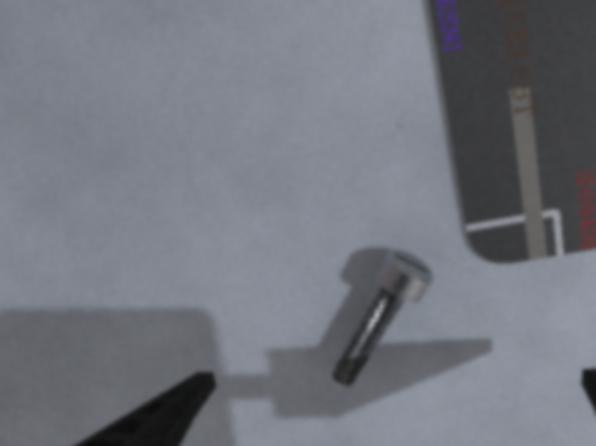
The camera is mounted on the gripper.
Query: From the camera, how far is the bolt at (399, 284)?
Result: approx. 123 mm
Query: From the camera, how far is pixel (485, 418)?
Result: approx. 145 mm
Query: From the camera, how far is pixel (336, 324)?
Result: approx. 149 mm
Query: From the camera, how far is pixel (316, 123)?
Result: approx. 131 mm
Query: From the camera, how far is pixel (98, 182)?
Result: approx. 154 mm
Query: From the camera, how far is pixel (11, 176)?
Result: approx. 160 mm
